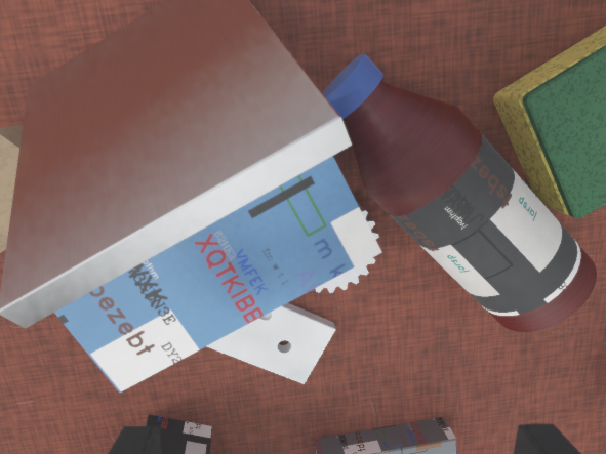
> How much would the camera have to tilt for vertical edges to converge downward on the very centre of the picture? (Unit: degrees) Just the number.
18
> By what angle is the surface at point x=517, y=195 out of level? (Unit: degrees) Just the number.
39
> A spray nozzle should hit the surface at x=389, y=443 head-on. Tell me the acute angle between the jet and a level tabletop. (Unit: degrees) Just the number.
0
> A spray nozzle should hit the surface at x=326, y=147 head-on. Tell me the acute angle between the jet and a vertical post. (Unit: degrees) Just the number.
29
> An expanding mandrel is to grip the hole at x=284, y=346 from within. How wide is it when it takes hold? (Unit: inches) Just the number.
0.3
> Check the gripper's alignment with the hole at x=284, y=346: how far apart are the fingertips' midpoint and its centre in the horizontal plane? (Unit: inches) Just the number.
3.3
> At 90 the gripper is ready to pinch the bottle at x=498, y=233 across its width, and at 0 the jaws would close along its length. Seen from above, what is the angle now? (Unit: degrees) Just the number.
44
